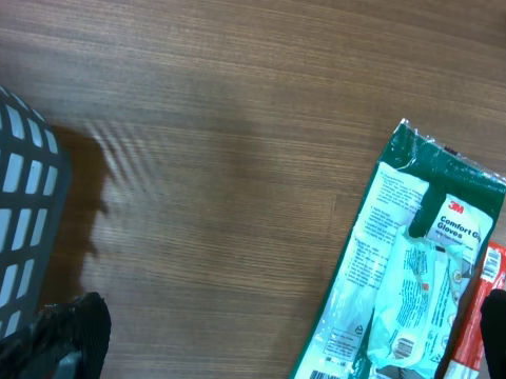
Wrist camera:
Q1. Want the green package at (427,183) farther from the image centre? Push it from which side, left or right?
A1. left

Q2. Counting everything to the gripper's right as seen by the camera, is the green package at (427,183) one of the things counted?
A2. yes

